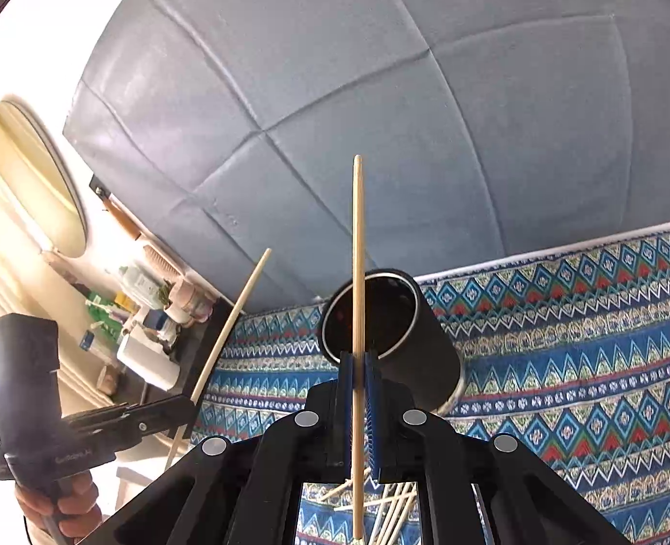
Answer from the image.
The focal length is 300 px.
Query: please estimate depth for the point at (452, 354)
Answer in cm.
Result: 30.8 cm.
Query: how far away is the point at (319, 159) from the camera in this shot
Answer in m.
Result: The depth is 0.344 m.
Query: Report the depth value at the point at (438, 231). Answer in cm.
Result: It's roughly 38.9 cm from the lens.
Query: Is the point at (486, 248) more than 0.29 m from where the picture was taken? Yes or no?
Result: Yes
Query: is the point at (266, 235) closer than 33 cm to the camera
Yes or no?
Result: No
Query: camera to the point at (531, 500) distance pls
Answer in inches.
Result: About 1.6 in from the camera.
